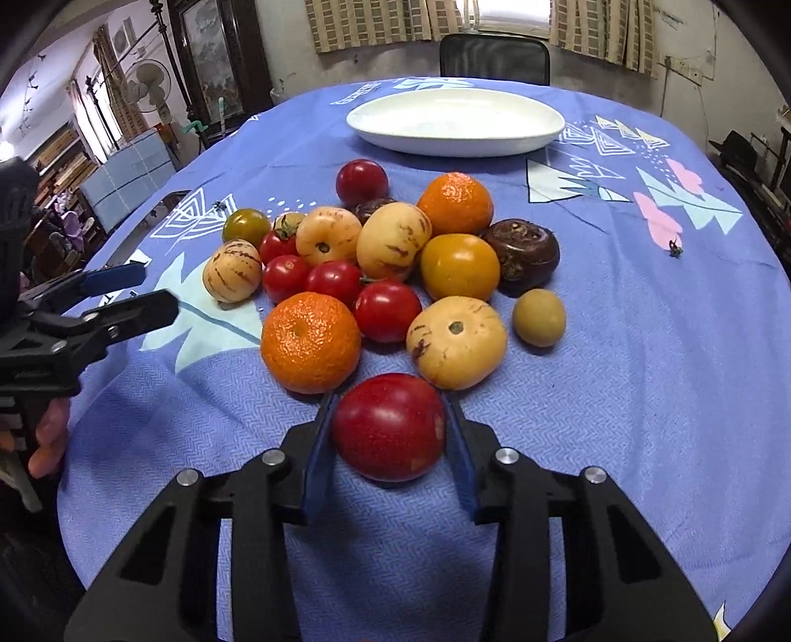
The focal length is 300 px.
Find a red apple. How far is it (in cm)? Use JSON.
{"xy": [389, 426], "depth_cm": 9.0}
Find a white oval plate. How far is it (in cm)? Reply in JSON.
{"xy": [455, 124], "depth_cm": 31.6}
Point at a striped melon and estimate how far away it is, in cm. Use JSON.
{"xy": [458, 342], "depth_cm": 11.5}
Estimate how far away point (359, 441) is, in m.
0.092
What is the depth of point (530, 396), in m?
0.122
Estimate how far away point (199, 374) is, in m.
0.147
